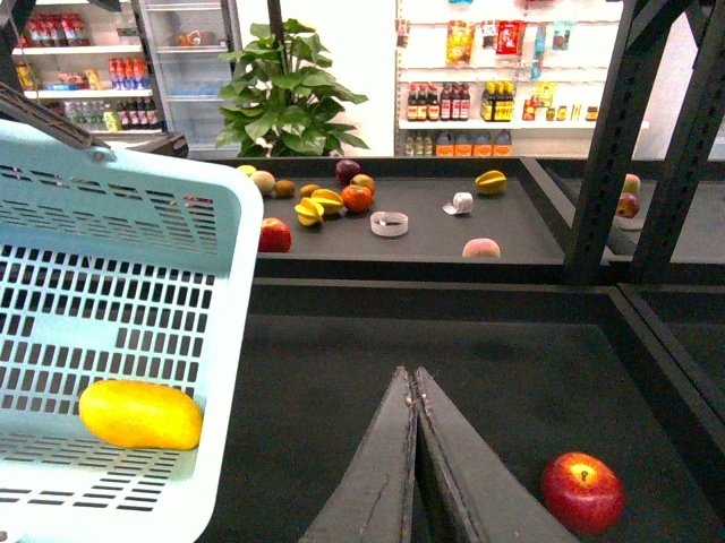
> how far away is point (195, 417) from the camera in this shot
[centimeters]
The depth is 46.8 cm.
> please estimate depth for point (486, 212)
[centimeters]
The depth is 123.7 cm.
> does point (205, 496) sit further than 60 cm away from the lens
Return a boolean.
False
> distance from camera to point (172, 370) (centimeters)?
Close to 51.4 cm.
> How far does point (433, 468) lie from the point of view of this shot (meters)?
0.074 m, roughly.
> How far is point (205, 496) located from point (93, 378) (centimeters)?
Around 27.2 cm.
